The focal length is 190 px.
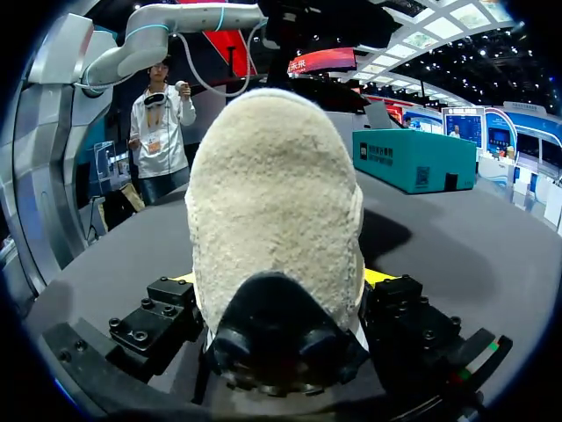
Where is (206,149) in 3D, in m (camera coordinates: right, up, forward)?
(-0.032, 0.022, 0.069)

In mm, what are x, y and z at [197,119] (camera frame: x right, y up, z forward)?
(-1255, 1187, 2250)

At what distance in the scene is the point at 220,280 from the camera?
6.1cm

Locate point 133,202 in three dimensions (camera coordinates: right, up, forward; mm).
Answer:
(-1507, -1, 1390)

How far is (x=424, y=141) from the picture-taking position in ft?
0.983

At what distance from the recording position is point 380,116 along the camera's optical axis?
706 mm

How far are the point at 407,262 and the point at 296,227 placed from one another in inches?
6.06

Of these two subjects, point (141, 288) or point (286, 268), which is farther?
point (141, 288)

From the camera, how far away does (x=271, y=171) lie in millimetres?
66

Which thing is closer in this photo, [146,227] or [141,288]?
[141,288]

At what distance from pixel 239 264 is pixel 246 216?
1.7 cm

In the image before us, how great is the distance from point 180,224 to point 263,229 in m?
0.264

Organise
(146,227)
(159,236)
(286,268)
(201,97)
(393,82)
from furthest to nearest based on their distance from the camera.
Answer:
(393,82), (201,97), (146,227), (159,236), (286,268)

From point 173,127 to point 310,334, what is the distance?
4.801 feet

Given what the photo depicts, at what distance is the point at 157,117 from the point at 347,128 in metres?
2.335

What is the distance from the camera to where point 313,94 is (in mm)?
2310

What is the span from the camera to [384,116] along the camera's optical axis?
0.679 meters

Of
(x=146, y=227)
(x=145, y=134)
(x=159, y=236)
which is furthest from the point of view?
(x=145, y=134)

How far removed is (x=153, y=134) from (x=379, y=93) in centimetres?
567.4

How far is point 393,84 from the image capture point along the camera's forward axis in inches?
162.78

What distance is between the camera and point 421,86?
368.5 centimetres

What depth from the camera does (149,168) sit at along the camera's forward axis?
0.995 meters

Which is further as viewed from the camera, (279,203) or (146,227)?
(146,227)
